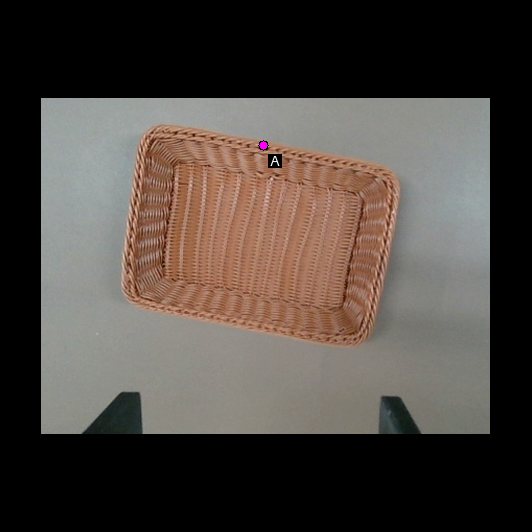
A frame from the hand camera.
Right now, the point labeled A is 41.8 cm from the gripper tips.
